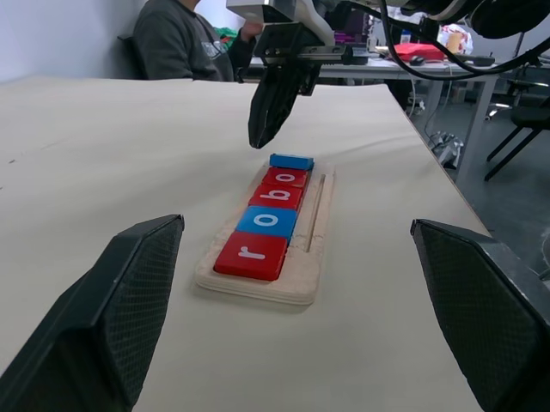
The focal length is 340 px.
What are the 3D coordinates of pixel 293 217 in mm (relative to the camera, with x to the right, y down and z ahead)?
(12, 6, 215)

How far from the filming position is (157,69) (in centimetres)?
90.9

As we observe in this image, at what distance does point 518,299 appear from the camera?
6.2cm

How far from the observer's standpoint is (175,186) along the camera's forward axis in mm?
275

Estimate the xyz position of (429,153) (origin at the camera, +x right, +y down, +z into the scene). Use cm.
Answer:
(16.6, -6.0, 36.2)

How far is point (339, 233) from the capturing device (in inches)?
8.43

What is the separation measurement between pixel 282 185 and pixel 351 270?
0.098 m

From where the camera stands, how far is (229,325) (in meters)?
0.150

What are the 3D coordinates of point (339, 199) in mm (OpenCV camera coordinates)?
(49, -7, 258)

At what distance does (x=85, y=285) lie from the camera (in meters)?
0.061

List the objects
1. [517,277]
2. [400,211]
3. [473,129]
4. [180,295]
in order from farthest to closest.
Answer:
[473,129] → [400,211] → [180,295] → [517,277]

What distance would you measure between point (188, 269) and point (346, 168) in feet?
0.608

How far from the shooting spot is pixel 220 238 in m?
0.201

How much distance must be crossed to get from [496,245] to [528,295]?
0.55 inches

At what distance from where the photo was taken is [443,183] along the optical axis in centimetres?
29.1

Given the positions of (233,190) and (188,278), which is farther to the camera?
(233,190)

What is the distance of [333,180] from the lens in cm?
28.7

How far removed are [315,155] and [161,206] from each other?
16.4 centimetres

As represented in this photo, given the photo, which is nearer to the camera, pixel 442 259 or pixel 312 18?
pixel 442 259

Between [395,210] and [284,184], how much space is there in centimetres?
8.4

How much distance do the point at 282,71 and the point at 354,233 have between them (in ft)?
0.489

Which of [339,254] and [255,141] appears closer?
[339,254]

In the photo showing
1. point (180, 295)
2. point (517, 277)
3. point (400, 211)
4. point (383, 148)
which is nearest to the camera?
point (517, 277)
